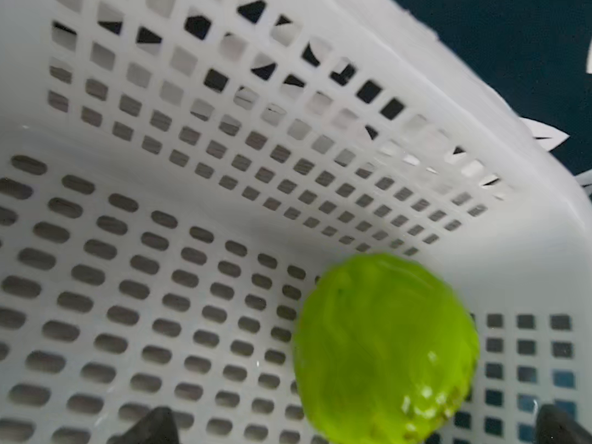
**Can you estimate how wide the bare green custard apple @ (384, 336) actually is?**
6.7 centimetres

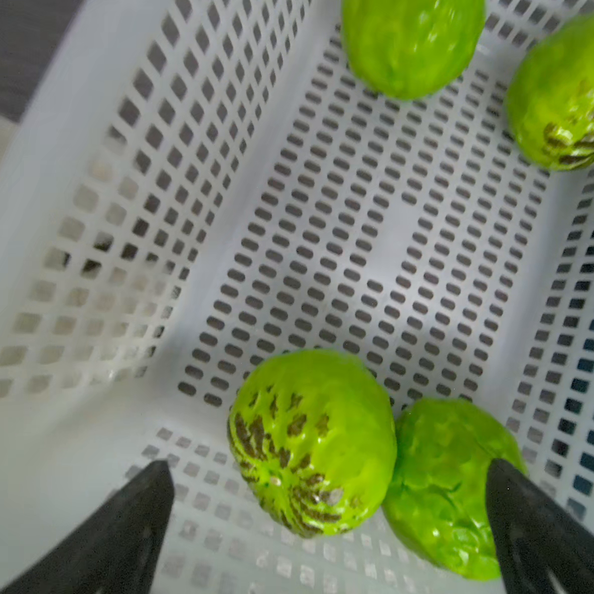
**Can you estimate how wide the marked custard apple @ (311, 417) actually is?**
6.7 centimetres

